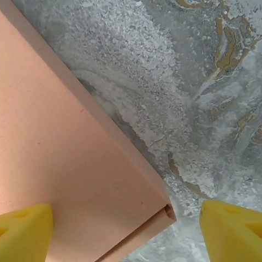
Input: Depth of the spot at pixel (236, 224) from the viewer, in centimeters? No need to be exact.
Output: 7
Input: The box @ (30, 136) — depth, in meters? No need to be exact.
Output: 0.09
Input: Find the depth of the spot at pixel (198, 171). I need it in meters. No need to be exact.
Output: 0.13
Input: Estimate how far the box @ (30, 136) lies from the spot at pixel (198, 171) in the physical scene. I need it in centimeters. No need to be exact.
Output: 10
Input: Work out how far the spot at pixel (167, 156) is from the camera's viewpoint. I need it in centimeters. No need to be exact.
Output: 13
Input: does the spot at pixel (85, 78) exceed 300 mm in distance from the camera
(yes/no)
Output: No.
